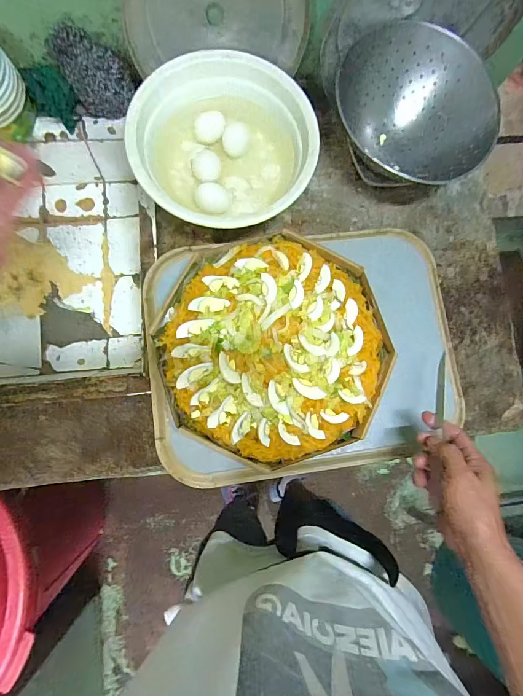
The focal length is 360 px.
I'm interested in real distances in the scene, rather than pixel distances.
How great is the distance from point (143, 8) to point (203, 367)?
461 millimetres

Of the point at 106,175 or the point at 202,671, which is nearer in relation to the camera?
the point at 202,671

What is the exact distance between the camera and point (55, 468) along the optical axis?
0.494 metres

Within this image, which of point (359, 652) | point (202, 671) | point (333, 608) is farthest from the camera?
point (333, 608)

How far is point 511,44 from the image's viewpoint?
61.7 centimetres

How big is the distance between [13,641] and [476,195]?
1106 millimetres

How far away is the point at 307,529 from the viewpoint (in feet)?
1.589

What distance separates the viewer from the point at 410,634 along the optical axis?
0.329 m

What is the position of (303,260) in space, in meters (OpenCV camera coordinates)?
(0.057, -0.120, 0.498)

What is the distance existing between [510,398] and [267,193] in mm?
481

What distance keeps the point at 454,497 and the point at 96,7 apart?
2.452 feet

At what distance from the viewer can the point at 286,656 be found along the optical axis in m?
0.260

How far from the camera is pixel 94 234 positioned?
0.663 metres

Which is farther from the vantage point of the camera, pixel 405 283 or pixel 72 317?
pixel 72 317

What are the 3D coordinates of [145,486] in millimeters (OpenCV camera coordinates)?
(-416, 498, 1278)

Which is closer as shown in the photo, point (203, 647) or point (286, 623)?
point (203, 647)

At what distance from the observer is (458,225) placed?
596mm

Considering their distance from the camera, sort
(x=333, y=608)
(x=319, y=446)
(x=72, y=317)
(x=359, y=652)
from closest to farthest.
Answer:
(x=359, y=652), (x=333, y=608), (x=319, y=446), (x=72, y=317)

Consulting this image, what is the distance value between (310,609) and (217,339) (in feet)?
1.007

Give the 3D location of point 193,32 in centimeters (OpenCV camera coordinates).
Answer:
(-9.3, -43.3, 50.5)

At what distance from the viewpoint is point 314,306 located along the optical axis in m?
0.483

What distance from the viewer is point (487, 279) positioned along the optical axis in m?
0.581

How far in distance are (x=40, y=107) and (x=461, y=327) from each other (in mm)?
729
